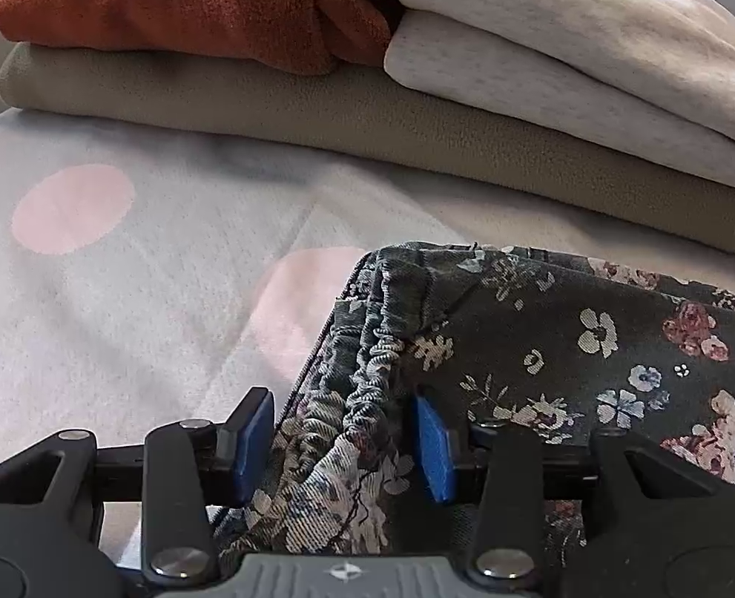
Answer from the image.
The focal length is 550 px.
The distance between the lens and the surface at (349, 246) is 239 millimeters.
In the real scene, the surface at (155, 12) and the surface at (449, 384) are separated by 229 millimeters, point to point.
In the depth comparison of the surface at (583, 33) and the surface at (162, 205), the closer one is the surface at (583, 33).
